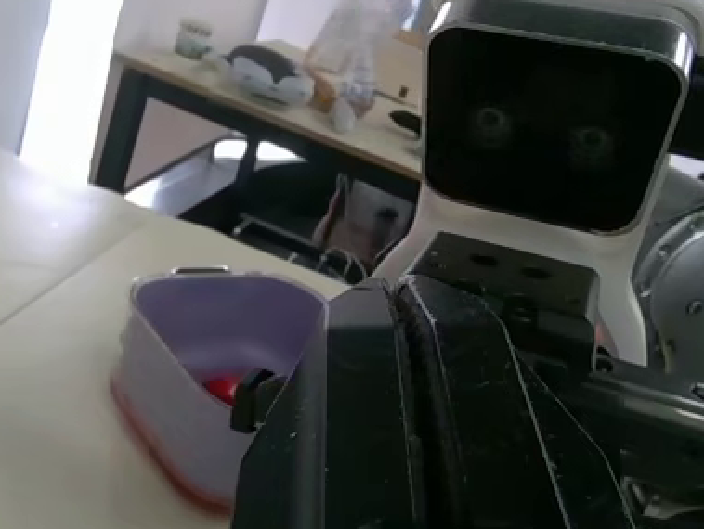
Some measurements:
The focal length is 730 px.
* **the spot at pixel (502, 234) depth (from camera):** 5.8 in
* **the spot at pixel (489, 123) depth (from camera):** 5.1 in
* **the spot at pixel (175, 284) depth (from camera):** 18.3 in
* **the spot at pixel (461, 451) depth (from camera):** 2.4 in
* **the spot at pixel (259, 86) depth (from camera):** 50.6 in
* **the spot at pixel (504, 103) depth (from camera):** 4.9 in
